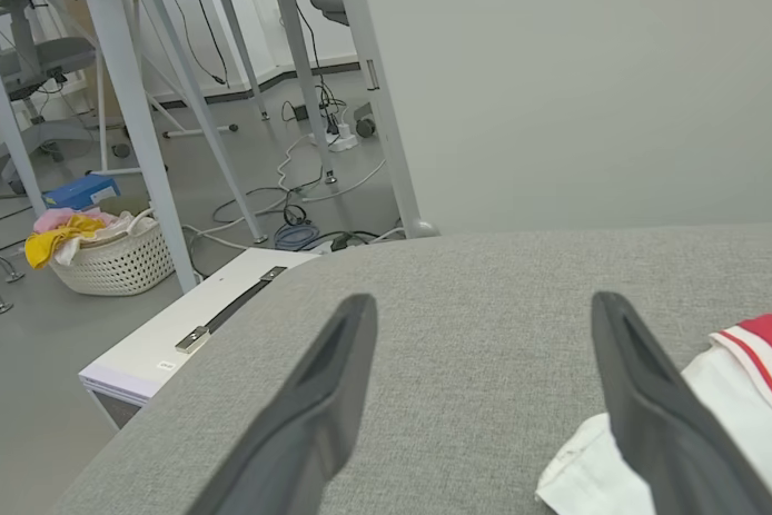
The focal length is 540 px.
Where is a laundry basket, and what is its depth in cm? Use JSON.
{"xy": [122, 266], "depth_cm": 119.1}
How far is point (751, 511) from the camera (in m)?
0.061
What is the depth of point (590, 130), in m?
0.595
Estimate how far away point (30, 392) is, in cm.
103.0
